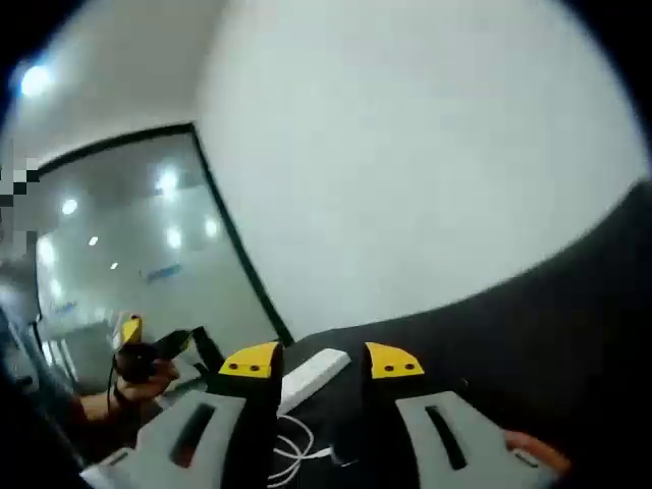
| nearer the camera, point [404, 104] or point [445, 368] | point [445, 368] |
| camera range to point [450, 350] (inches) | 9.8 |
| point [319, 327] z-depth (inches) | 32.1 |
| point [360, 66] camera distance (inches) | 14.9 |
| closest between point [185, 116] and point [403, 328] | point [403, 328] |
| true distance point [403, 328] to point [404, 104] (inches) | 19.2 |
